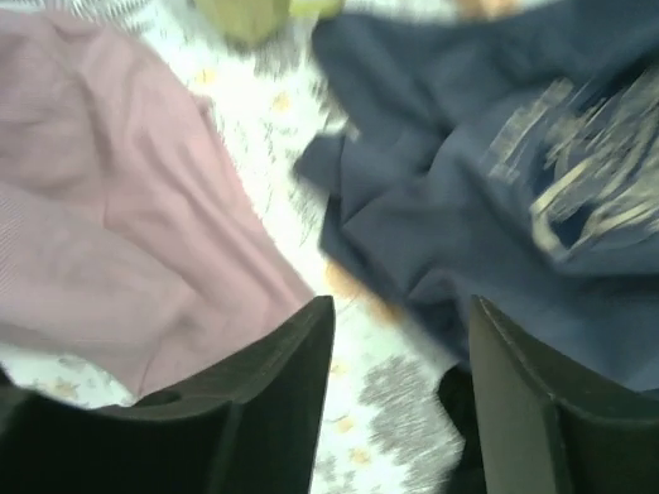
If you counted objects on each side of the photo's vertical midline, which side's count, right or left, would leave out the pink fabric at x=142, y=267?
right
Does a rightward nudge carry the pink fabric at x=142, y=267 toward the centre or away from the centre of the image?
toward the centre
